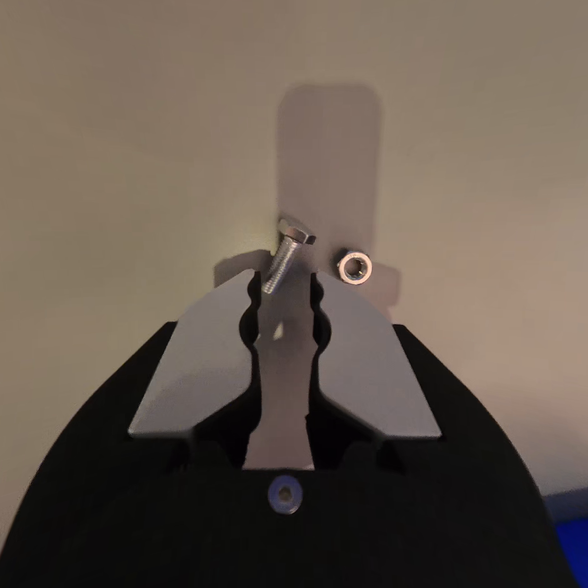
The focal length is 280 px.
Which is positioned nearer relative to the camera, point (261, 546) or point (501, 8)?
point (261, 546)

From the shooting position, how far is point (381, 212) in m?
0.14

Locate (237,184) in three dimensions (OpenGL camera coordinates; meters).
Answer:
(-0.029, 0.054, -0.141)

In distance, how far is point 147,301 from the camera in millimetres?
155

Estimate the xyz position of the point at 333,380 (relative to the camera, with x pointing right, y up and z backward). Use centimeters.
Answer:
(1.0, -2.3, -7.4)

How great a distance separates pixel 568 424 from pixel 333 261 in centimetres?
17.4

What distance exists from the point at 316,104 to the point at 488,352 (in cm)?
15.9

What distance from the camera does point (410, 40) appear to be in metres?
0.13

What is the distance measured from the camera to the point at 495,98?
13.3 centimetres

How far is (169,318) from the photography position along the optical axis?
0.518ft

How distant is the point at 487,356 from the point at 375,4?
0.18 m

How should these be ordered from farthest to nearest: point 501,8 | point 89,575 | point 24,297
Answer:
point 24,297, point 501,8, point 89,575

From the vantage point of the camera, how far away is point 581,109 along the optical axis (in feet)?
0.44

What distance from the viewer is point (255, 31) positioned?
0.413ft

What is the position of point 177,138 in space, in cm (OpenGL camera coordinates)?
(-5.6, 7.5, -13.6)

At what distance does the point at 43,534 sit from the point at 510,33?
0.22 metres

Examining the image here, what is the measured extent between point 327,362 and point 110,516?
5.5 centimetres

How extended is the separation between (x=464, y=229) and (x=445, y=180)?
26 mm

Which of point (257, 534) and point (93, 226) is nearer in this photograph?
point (257, 534)

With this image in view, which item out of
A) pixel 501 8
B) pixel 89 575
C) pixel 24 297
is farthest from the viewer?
pixel 24 297

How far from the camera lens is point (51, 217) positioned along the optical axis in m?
0.14

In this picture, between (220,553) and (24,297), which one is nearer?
(220,553)

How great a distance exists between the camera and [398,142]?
0.449 ft
